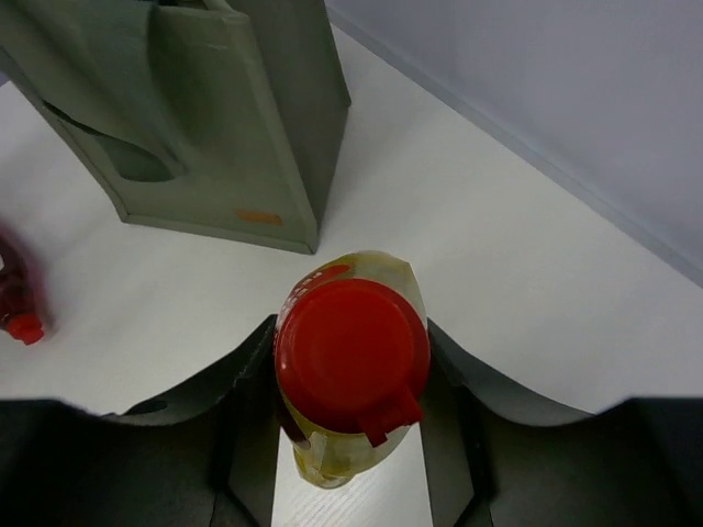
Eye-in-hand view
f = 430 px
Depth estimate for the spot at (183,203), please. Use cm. 46.8 cm
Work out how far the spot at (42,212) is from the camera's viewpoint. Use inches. 21.5 in
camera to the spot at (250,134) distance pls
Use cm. 32.0 cm
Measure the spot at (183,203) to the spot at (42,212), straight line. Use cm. 23.0 cm
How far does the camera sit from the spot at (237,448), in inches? 3.0 in
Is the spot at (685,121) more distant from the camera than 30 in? nope
